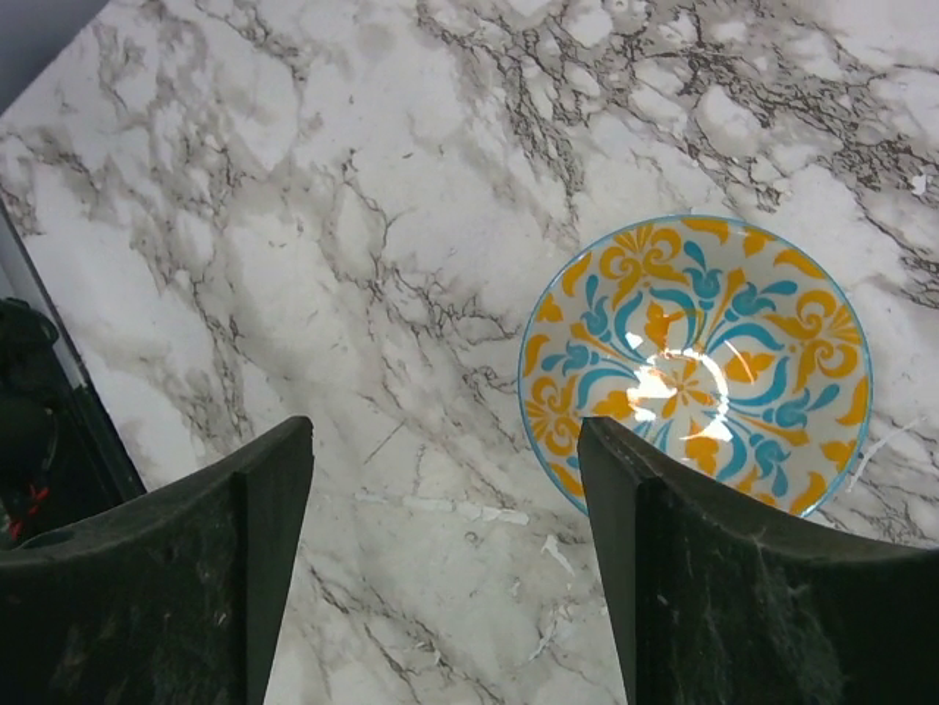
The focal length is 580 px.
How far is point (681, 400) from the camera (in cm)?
25.0
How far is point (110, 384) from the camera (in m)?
0.357
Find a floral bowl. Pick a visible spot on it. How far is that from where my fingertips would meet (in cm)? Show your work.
Where the fingertips would meet: at (445, 426), depth: about 14.9 cm
Floral bowl: at (696, 329), depth: about 25.1 cm
Forward = object depth - fingertip depth = 25.1 - 14.9 = 10.2 cm
Right of the fingertips: about 10.4 cm
Down from the fingertips: about -2.9 cm
Total distance = sqrt(forward^2 + right^2 + down^2) = sqrt(10.2^2 + 10.4^2 + (-2.9)^2) = 14.9 cm
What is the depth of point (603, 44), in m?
0.297
